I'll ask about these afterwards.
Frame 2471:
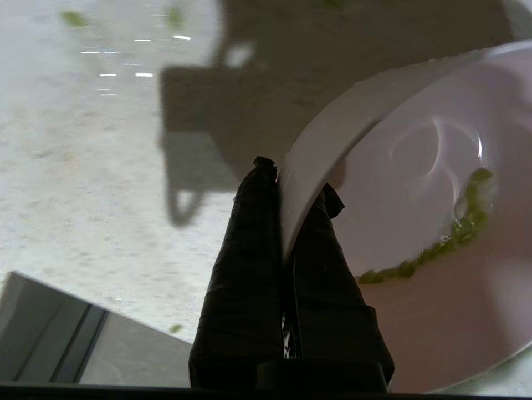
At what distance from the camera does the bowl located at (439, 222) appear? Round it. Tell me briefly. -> About 18cm.
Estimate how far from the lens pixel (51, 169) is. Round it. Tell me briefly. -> 18cm, roughly.
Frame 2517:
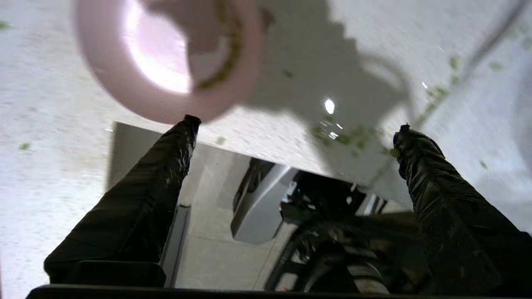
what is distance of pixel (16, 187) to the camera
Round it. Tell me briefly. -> I'd estimate 27cm.
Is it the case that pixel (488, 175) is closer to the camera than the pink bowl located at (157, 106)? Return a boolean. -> False
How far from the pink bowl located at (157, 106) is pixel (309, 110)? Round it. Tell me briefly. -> 15cm or so.
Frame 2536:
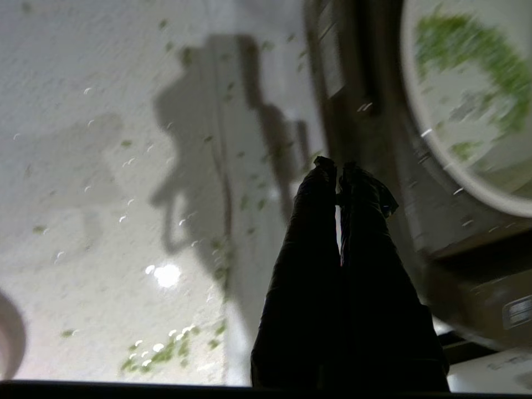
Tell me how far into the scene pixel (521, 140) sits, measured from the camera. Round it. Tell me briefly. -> Roughly 32cm.
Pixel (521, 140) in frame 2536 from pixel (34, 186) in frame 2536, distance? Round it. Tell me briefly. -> ~43cm
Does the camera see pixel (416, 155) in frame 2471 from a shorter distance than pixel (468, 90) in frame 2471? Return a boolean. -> False
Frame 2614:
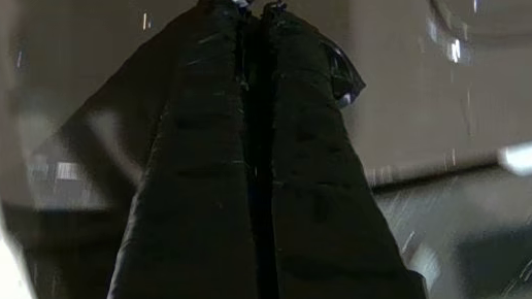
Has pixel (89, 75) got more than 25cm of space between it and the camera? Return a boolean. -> False
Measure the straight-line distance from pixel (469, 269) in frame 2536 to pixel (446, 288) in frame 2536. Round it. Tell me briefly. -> Around 2cm.
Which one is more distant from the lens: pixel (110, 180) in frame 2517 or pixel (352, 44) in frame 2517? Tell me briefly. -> Pixel (110, 180) in frame 2517 is deeper.
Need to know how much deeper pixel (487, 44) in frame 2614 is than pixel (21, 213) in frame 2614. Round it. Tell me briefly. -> 3cm more distance.
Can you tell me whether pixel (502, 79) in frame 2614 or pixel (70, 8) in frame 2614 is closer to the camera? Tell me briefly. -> Pixel (70, 8) in frame 2614 is the nearer one.
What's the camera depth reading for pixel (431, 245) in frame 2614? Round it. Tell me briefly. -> Estimated at 16cm.
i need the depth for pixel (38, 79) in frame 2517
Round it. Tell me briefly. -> 23cm.
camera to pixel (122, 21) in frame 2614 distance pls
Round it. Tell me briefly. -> Around 14cm.
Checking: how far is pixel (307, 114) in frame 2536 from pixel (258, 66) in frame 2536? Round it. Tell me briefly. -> I'd say 7cm.
